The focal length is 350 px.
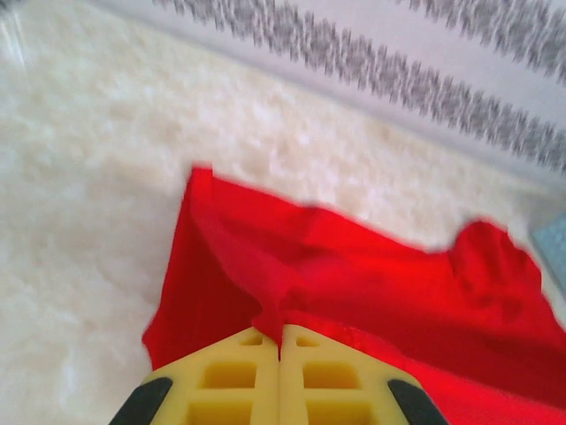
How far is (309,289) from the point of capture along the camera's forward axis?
0.35 meters

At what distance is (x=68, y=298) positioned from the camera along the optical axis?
0.29 metres

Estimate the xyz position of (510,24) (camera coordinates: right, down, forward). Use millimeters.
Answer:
(317, -259, 467)

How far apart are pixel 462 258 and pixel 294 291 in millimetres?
263

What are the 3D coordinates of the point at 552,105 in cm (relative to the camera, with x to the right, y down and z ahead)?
(44.2, -17.6, 55.2)

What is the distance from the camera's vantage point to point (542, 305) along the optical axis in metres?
0.46

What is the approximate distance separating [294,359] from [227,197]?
0.33 metres

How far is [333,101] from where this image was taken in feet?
1.90

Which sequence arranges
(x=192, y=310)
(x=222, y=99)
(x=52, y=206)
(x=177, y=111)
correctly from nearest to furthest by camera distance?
(x=192, y=310)
(x=52, y=206)
(x=177, y=111)
(x=222, y=99)

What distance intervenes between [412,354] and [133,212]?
0.32 m

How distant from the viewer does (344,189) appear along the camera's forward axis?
0.47m

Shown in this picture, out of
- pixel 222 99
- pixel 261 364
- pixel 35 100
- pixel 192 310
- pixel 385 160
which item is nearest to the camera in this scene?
pixel 261 364

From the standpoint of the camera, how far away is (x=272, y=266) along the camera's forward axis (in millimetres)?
352

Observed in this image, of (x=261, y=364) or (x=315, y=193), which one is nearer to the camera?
(x=261, y=364)

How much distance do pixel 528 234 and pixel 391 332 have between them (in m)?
0.38

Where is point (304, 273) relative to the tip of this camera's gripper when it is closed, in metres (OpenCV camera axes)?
(0.028, 0.025, 0.266)

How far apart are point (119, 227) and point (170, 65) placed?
0.27 meters

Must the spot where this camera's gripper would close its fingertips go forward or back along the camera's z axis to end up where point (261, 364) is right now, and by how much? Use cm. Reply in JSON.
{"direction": "back", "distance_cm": 2.3}

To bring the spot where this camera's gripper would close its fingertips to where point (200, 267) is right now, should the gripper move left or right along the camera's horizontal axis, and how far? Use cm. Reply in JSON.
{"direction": "left", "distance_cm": 7.1}

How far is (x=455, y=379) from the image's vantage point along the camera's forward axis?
35.5cm

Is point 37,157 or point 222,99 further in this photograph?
point 222,99

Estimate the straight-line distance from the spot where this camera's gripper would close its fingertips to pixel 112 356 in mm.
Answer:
238

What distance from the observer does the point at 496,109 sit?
0.57 m

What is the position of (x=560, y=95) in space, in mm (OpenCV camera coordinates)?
(442, -188, 538)

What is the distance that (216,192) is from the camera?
1.277 ft

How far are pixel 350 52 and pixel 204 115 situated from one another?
24.4 centimetres

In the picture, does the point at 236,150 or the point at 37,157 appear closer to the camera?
the point at 37,157
